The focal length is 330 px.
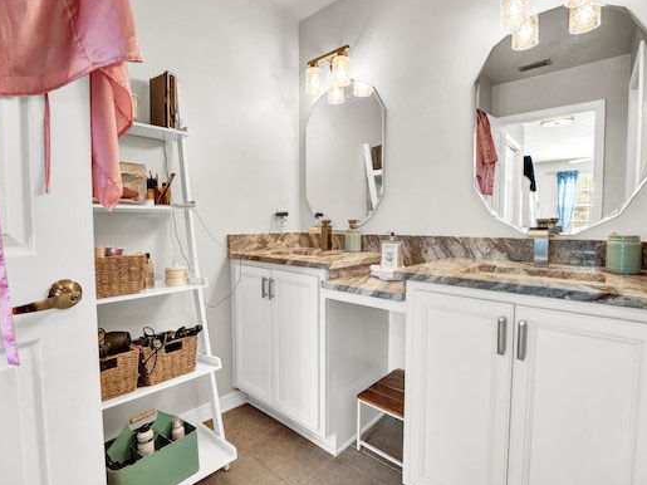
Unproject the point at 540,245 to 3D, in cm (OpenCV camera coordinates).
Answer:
(101, 1, 151)

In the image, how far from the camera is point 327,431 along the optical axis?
174cm

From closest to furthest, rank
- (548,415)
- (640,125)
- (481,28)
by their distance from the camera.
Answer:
1. (548,415)
2. (640,125)
3. (481,28)

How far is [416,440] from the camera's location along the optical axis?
4.60 ft

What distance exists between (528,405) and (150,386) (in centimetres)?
153

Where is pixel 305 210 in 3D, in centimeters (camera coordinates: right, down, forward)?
(-14, -26, 266)

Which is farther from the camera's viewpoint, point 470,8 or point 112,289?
point 470,8

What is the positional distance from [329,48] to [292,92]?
0.43m

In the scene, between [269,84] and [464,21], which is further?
[269,84]

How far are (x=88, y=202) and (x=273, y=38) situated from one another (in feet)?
7.02

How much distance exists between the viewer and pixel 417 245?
2.01 m

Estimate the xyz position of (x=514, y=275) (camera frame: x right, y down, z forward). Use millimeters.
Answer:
(751, 130, 1290)

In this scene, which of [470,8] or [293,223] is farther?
[293,223]

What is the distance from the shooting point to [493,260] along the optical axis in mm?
1729

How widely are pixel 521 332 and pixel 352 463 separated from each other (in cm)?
116

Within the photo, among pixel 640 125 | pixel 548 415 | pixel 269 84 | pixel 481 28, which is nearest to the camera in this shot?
pixel 548 415

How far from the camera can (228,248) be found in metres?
2.25

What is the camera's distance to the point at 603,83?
146 centimetres

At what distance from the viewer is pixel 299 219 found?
272 cm

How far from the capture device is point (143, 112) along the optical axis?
5.94 ft

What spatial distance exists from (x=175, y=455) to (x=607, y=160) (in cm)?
232

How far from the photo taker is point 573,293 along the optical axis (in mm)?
1003

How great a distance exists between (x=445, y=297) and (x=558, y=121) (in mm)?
1085
